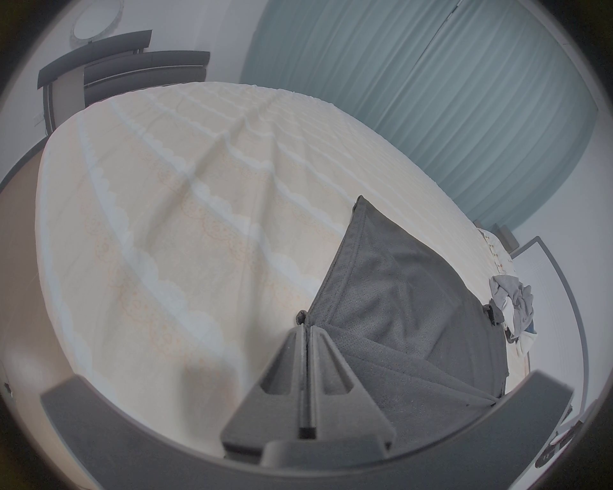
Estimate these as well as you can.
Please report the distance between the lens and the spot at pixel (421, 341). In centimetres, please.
12.5 centimetres
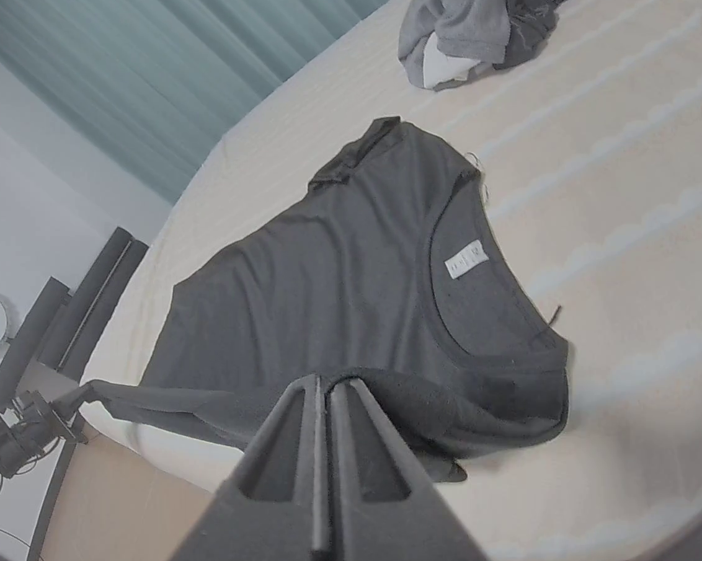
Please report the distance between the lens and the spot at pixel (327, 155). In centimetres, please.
50.7 centimetres
